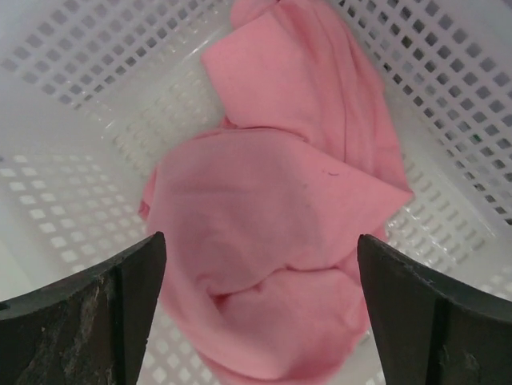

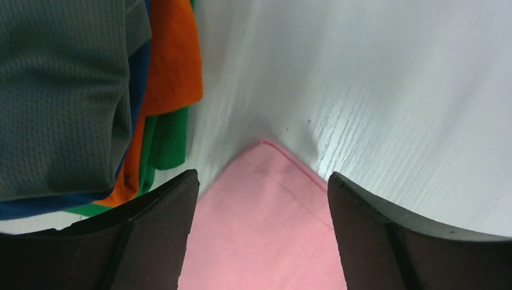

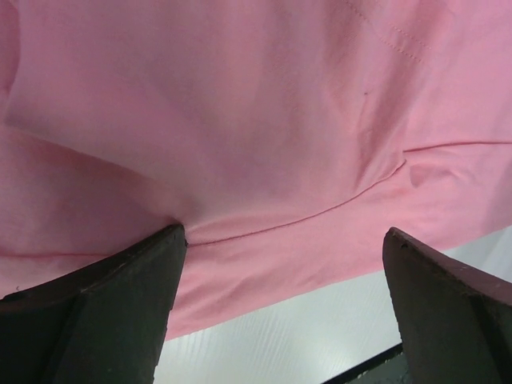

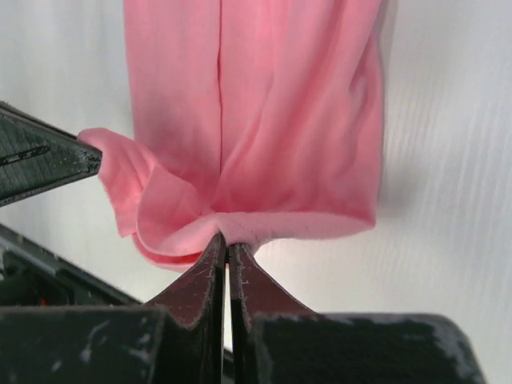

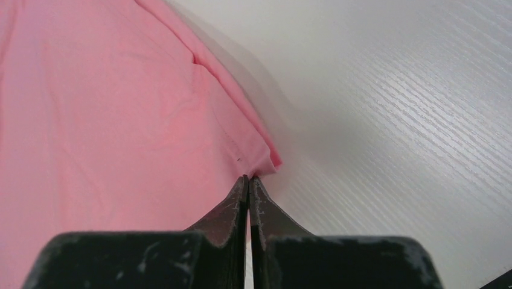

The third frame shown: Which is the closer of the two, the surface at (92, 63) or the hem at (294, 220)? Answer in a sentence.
Comparing how far the surface at (92, 63) and the hem at (294, 220) are from the camera, the nearer is the surface at (92, 63).

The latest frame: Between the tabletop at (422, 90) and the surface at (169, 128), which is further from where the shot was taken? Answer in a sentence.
Ranking the surface at (169, 128) and the tabletop at (422, 90) by depth, the farther comes out as the surface at (169, 128).

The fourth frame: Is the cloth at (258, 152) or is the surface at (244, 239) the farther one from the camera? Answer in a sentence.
Between the cloth at (258, 152) and the surface at (244, 239), the one lying at greater depth is the cloth at (258, 152).

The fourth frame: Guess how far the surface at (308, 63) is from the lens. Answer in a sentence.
From the lens, the surface at (308, 63) is about 19.8 centimetres away.

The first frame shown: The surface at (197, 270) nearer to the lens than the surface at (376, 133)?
yes

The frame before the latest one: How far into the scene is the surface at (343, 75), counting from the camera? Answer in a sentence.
The distance between the lens and the surface at (343, 75) is 19.0 centimetres.

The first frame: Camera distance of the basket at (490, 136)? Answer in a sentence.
The depth of the basket at (490, 136) is 20.3 centimetres.

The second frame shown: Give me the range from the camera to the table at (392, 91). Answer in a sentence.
The image puts the table at (392, 91) at a depth of 15.2 centimetres.

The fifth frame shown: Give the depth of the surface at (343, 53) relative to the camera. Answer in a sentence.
From the lens, the surface at (343, 53) is about 16.6 centimetres away.

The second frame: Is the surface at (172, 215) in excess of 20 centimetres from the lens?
no

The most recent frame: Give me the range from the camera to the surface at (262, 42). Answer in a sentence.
Along the camera's viewing axis, the surface at (262, 42) is 18.5 centimetres out.

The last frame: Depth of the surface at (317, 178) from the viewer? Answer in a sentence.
The range from the camera to the surface at (317, 178) is 17.9 centimetres.

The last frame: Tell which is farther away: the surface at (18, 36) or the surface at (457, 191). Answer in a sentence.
Looking at the surface at (18, 36) and the surface at (457, 191), the one further back is the surface at (18, 36).

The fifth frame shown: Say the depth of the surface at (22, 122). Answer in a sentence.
The surface at (22, 122) is at a depth of 29.3 centimetres.

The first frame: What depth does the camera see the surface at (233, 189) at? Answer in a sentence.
Looking through the camera, the surface at (233, 189) is about 21.8 centimetres away.

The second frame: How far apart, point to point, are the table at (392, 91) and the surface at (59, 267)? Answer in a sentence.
As the crow flies, the table at (392, 91) to the surface at (59, 267) is 16.5 centimetres.

